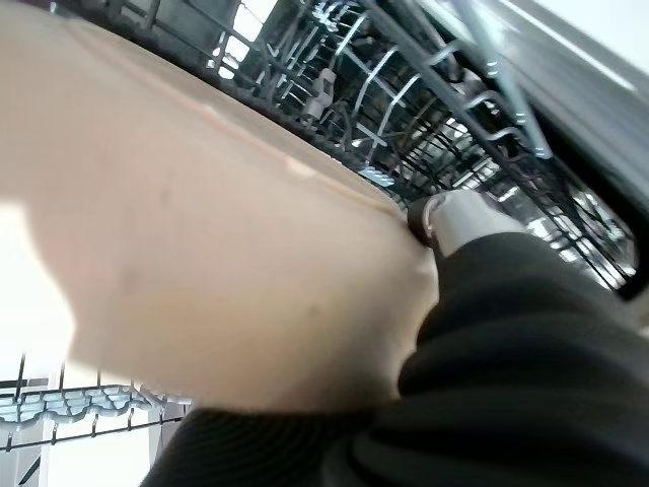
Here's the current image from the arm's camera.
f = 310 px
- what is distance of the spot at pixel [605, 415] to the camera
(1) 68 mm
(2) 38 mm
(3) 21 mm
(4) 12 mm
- (2) 38 mm
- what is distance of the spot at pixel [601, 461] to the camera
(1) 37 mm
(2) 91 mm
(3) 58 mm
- (1) 37 mm
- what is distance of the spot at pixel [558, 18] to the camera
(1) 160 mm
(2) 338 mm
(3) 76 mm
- (1) 160 mm
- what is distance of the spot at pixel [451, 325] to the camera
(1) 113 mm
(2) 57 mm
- (2) 57 mm
